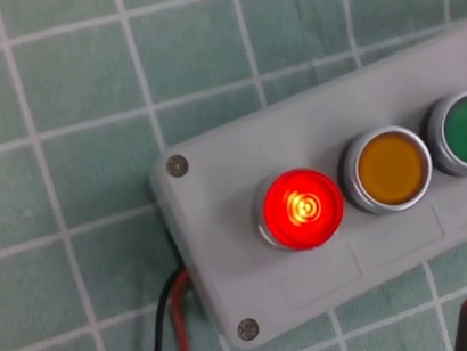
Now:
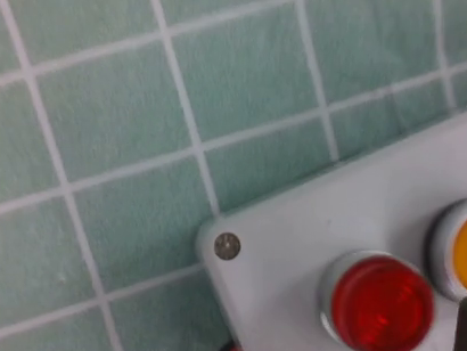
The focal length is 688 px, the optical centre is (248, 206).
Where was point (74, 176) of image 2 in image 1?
[42, 128]
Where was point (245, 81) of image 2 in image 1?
[190, 53]
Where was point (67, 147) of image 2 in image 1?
[37, 103]
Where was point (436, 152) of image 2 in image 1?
[345, 95]
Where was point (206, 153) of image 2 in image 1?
[157, 111]
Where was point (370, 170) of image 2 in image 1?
[294, 107]
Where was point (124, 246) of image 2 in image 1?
[85, 191]
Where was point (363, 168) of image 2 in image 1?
[289, 105]
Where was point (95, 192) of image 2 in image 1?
[60, 142]
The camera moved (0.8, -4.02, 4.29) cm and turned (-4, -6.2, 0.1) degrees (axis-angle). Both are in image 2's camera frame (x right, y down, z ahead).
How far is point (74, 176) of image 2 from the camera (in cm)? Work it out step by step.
In image 1: (42, 128)
Lens distortion: small
With the camera's turn undone = (42, 128) rotated by (4, 6.2, -0.1) degrees = (119, 82)
Parallax in y = 82 - 176 = -94 px
Pixels from centre = 82 - 206 = -124 px
Depth = (focal length * move down - pixels from centre * move ahead) / parallax = (688 * (-4.02) - (-124) * 4.29) / (-94) = (-2765.76 - (-531.96)) / (-94) = -2233.8 / (-94) = 23.8 cm
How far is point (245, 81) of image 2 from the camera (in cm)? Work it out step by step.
In image 1: (190, 53)
Lens distortion: small
With the camera's turn undone = (190, 53) rotated by (4, 6.2, -0.1) degrees = (264, 2)
Parallax in y = 2 - 81 = -79 px
Pixels from centre = 2 - 206 = -204 px
Depth = (focal length * move down - pixels from centre * move ahead) / parallax = (688 * (-4.02) - (-204) * 4.29) / (-79) = (-2765.76 - (-875.16)) / (-79) = -1890.6 / (-79) = 23.9 cm
